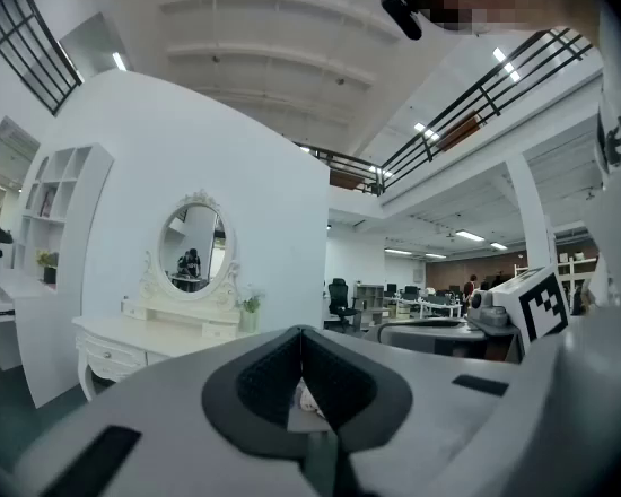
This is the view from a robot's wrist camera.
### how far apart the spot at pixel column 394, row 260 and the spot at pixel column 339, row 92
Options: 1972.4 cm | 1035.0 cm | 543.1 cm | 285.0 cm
543.1 cm

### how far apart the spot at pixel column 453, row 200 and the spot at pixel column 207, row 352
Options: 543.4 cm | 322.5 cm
322.5 cm

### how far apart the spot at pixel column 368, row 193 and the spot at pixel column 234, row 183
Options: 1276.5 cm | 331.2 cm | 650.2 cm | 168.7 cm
331.2 cm

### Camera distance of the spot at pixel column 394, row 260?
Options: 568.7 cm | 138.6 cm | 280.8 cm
568.7 cm

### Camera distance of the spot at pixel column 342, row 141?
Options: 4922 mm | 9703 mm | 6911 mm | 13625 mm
4922 mm

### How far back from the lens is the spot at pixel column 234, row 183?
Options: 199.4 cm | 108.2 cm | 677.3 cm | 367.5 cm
108.2 cm

